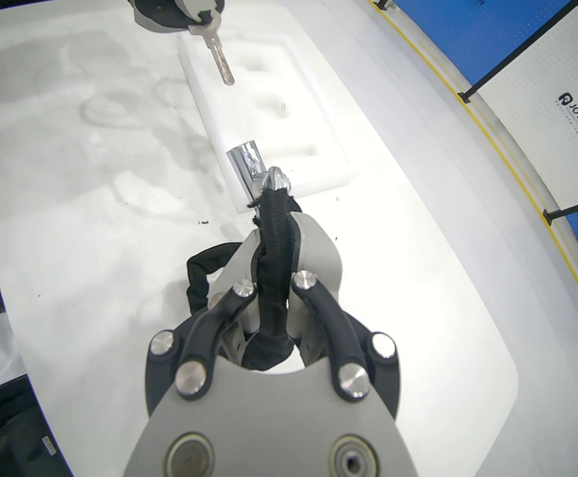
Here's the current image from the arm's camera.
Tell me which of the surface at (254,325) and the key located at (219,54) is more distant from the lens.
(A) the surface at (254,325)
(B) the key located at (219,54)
(B)
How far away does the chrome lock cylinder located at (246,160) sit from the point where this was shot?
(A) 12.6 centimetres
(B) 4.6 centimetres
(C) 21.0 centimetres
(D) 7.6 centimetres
(A)
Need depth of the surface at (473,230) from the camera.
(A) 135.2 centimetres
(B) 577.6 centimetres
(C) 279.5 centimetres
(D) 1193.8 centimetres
(A)
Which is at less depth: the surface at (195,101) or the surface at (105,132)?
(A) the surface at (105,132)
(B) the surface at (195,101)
(A)
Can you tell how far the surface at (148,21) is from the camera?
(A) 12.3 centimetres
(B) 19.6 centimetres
(A)
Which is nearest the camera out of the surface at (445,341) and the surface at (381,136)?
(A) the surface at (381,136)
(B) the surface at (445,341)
(B)
